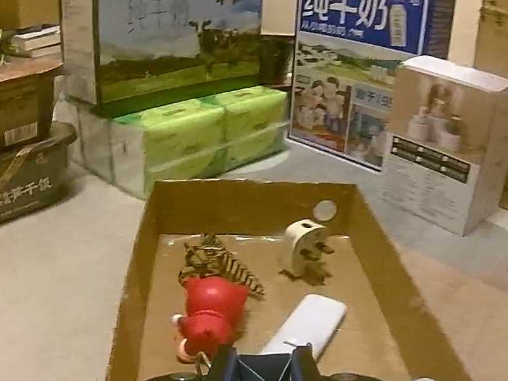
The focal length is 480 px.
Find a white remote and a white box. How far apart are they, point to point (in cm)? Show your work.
White remote: at (312, 324), depth ≈ 37.5 cm
White box: at (456, 118), depth ≈ 49.0 cm
Gap in the image plane ≈ 27.0 cm
Depth gap = 49.0 − 37.5 = 11.5 cm
Total distance = √(gap in the image plane² + depth gap²) = √(27.0² + 11.5²) = 29.3 cm
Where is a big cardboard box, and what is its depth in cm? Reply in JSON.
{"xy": [390, 335], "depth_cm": 38.2}
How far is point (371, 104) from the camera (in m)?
0.65
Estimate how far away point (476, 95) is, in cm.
46.2
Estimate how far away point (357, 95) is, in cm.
65.9
